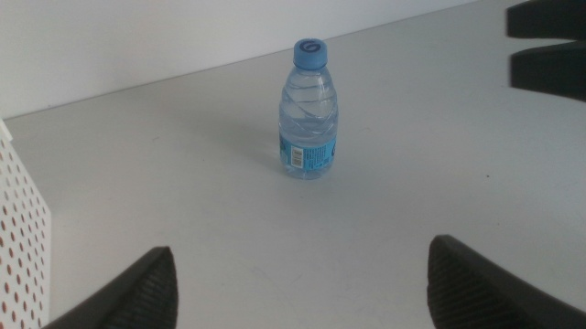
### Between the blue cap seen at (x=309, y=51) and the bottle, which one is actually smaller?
the blue cap

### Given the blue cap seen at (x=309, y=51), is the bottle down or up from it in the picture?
down

